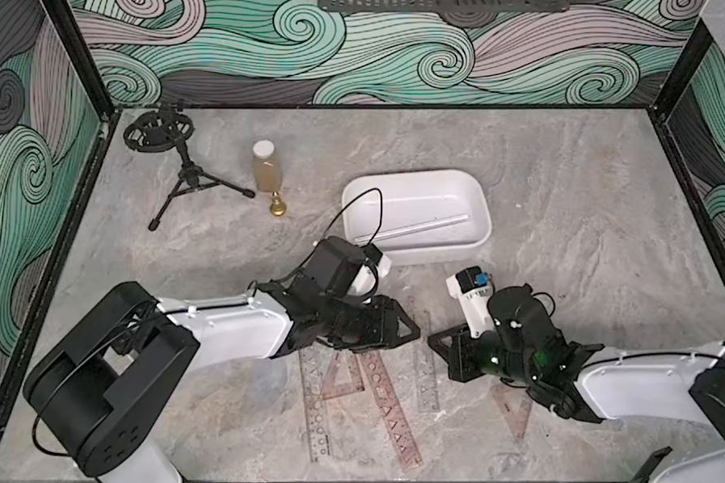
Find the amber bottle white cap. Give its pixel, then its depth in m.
(267, 160), 1.036 m
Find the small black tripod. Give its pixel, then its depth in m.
(158, 130), 0.874 m
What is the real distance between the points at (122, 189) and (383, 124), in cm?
52.3
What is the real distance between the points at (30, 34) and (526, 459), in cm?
102.8
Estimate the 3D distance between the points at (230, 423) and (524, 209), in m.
0.61
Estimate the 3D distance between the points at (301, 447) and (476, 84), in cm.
77.4
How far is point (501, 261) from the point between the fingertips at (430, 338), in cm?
19.9
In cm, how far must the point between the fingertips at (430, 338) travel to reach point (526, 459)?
20.3
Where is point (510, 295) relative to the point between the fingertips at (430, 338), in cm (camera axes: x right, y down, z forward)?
8.1, -10.3, -15.5
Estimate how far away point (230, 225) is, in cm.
105.3
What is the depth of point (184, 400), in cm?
85.5
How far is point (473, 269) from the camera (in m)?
0.82
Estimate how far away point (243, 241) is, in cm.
103.0
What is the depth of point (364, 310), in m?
0.79
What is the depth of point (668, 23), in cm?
112.2
